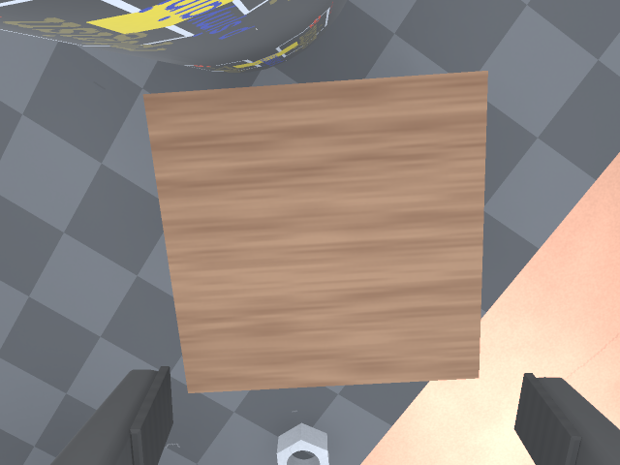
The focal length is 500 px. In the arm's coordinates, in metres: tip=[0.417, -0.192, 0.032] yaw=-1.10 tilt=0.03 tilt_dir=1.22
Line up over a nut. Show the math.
Nut: at (302, 441)
Spot straight below the gripper: (335, 291)
Offset right in the picture ≈ -0.008 m
Offset up in the picture ≈ -0.047 m
Picture right, in the arm's axes = (cos(yaw), sin(yaw)) = (cos(-1.10), sin(-1.10)) = (0.454, -0.891)
Picture up, in the arm's axes = (-sin(yaw), cos(yaw)) = (0.891, 0.454)
Move = offset right × picture right + offset up × picture up = -0.008 × (0.454, -0.891) + (-0.047) × (0.891, 0.454) = (-0.046, -0.014) m
Target = tip + move = (0.417, -0.192) + (-0.046, -0.014) = (0.371, -0.206) m
Distance to move = √((-0.046)² + (-0.014)²) = 0.048 m
Lined up to begin with (within 0.02 m)? 0.048 ≥ 0.02, so no
